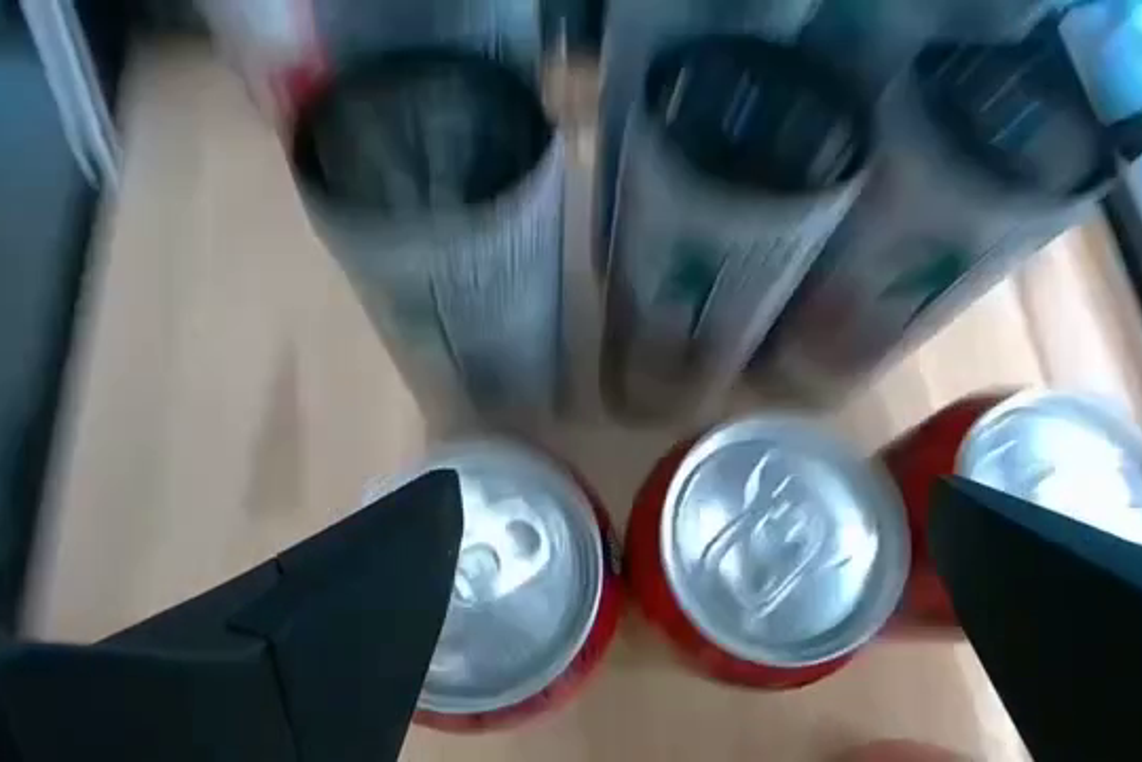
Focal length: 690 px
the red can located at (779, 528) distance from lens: 15.3 centimeters
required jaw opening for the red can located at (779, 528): 5.7 centimeters
